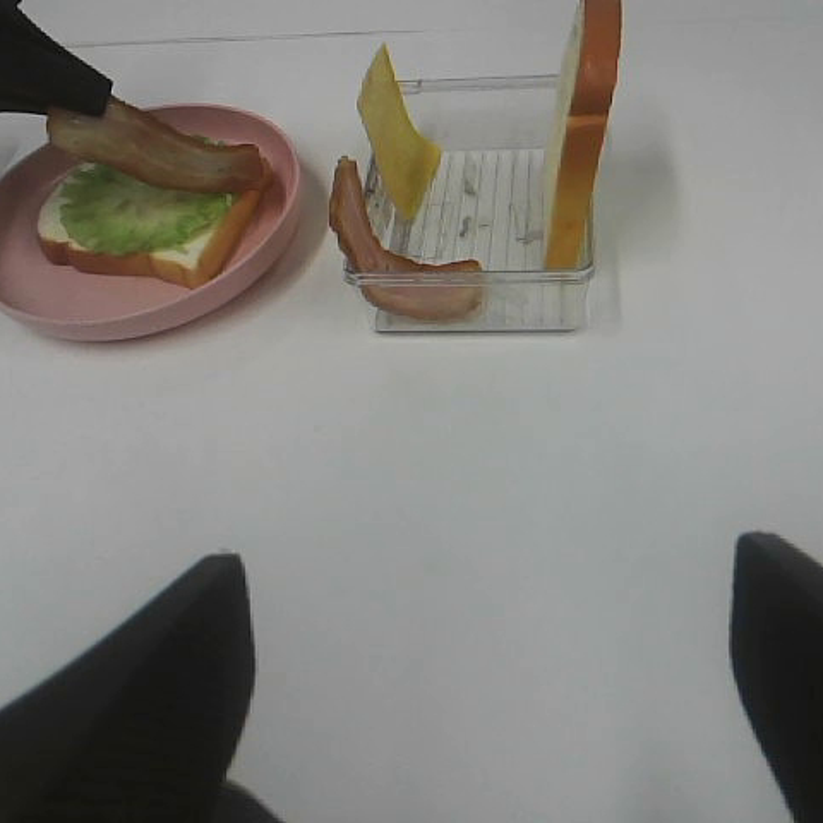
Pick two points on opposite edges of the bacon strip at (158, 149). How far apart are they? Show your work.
Real size ≈ 12.7 cm
Endpoints: (48, 112), (262, 185)
Size in pixels = √((262 - 48)² + (185 - 112)²) = 226 px
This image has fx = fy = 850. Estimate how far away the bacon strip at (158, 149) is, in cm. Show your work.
Distance = focal length × real size / size in pixels = 850 × 12.7 / 226 = 47.8 cm
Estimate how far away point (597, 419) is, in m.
0.433
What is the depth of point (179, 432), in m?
0.446
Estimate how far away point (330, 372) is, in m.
0.465
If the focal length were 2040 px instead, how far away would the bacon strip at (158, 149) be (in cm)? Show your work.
Distance = focal length × real size / size in pixels = 2040 × 12.7 / 226 = 114.6 cm
